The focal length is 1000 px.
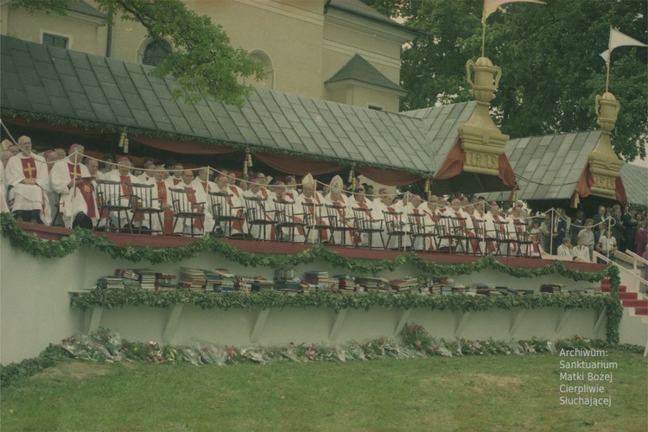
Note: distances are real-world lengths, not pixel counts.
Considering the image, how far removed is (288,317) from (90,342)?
408 centimetres

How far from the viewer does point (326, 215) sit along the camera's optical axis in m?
19.8

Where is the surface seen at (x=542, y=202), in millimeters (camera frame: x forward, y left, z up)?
(30891, -6765, 415)

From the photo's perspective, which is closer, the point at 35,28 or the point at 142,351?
the point at 142,351

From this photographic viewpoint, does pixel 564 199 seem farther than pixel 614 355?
Yes

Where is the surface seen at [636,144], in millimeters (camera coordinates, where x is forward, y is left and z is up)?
(36062, -11306, 2580)

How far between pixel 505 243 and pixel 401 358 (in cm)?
611

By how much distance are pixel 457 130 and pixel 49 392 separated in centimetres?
1731

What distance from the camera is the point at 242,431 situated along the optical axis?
37.0 ft

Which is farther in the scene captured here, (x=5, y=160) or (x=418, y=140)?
(x=418, y=140)

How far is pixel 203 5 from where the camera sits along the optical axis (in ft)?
96.7

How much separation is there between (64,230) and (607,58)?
66.4 feet

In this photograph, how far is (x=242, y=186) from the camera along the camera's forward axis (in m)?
20.6

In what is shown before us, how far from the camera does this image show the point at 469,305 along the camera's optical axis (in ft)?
66.6

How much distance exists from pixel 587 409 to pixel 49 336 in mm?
7529

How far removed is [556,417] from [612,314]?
37.3ft

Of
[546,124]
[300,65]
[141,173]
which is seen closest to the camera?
[141,173]

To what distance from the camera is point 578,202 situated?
29.5 m

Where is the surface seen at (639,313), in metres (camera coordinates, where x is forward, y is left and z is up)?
(23.89, -7.57, -2.33)

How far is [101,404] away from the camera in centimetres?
1166

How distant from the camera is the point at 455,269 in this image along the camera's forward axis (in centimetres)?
2042

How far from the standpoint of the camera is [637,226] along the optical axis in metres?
28.3

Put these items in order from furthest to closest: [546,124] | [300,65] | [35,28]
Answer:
[546,124] > [300,65] > [35,28]
